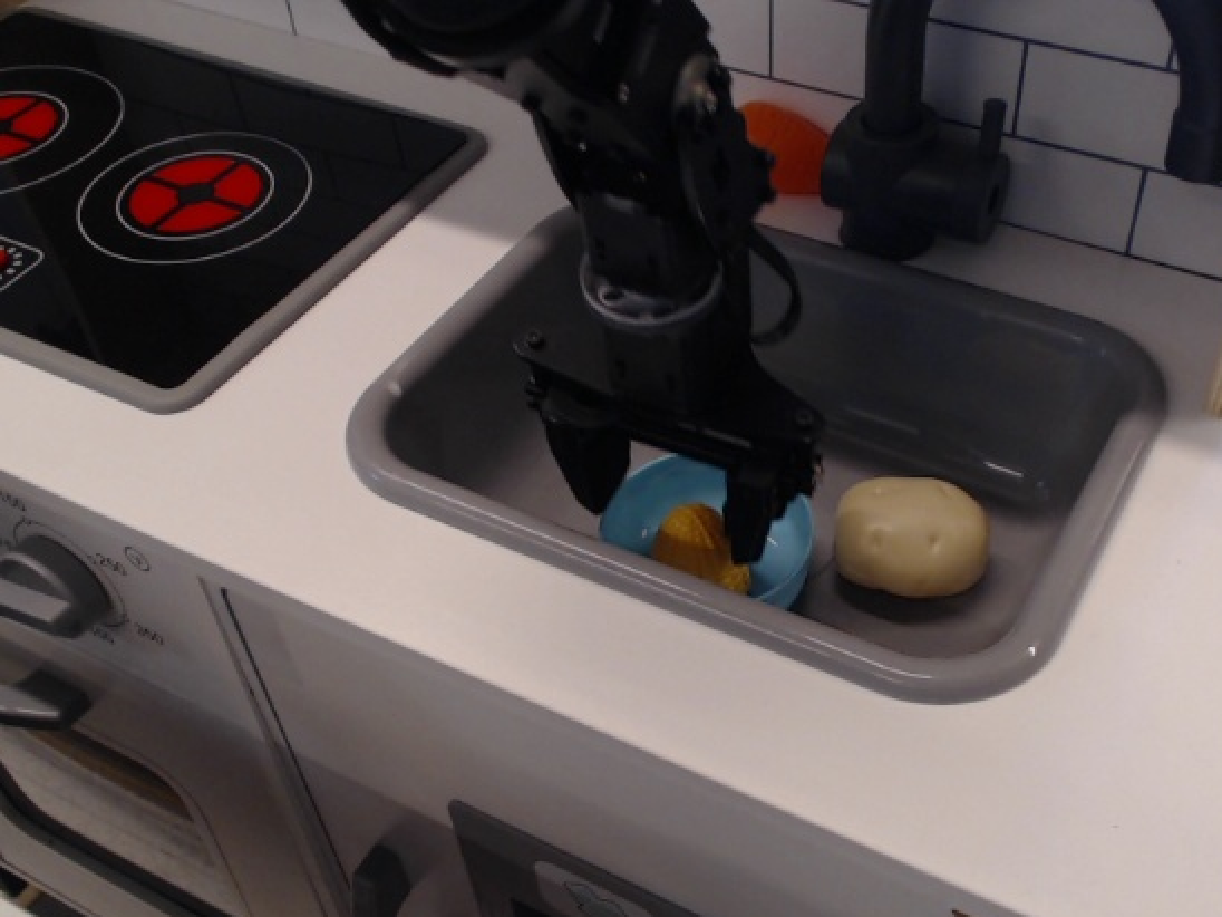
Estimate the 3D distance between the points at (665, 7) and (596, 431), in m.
0.17
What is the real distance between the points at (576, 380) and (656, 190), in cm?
8.7
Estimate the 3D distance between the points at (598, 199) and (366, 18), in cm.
8.4
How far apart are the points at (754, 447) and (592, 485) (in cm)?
7.0
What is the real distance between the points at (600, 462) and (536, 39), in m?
0.21
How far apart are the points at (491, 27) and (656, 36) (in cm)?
5.7
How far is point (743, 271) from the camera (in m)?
0.41
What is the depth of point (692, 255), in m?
0.37
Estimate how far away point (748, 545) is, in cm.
44.6
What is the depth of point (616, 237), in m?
0.36
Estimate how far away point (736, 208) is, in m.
0.36
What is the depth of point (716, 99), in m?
0.33
